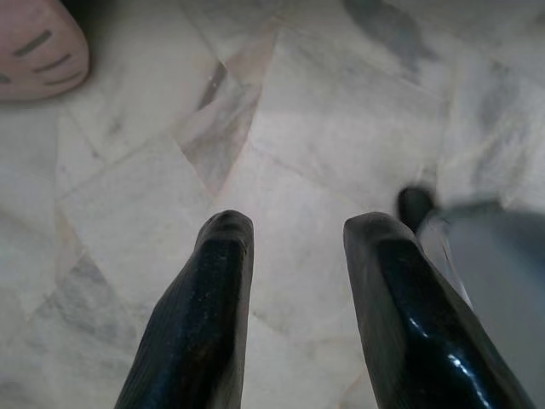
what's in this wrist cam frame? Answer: Two glossy black gripper fingers over a pale marble-look surface, with a rounded pink object at the top left and a blurry grey object at the right.
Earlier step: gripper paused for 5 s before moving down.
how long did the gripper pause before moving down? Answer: It paused for 5 s.
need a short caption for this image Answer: Open black gripper fingers above a veined marble surface.
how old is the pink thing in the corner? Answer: Can't tell from a photo.
distance camera the point seen at x=37, y=43
Answer in cm. Answer: 55.7
Compute the norm of the vector from pixel x=109, y=18 to pixel x=444, y=95. Answer in cm. Answer: 70.4
How far is pixel x=11, y=184 from me, looking through this camera, in cm? Answer: 75.5
Which one's further back, pixel x=444, y=95 or pixel x=109, y=18? Answer: pixel x=109, y=18
